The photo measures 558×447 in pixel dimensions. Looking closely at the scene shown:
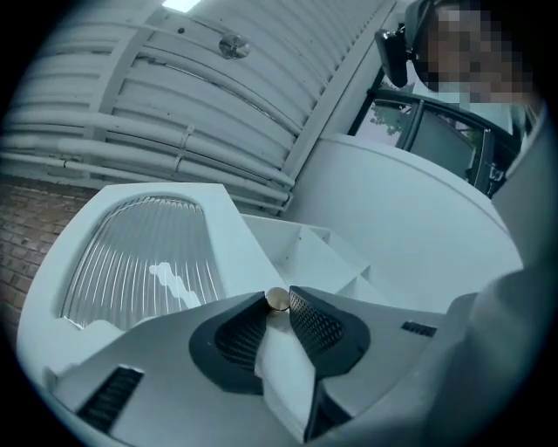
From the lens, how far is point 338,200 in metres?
1.147

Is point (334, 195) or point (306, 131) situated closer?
point (334, 195)

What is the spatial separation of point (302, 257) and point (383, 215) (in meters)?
0.764

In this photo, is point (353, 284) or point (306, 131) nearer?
point (353, 284)

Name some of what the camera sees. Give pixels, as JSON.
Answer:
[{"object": "knob", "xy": [277, 300]}]

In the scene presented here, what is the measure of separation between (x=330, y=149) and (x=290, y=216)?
2.834 ft

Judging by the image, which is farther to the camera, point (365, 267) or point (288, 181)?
point (288, 181)

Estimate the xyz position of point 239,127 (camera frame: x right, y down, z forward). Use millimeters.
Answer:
(-387, -909, 1068)

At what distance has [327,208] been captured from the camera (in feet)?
4.027

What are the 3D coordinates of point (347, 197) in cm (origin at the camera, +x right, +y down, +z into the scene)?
(60.2, -22.6, 109.0)

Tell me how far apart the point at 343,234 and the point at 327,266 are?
681 mm

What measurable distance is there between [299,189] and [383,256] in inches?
42.50

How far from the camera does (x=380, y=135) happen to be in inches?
44.82

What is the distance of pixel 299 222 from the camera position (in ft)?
4.771

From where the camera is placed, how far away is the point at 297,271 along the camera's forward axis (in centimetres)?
61.1

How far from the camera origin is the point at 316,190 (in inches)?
52.41

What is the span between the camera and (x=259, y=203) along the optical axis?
47.50 inches

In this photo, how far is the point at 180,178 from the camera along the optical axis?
2.424ft
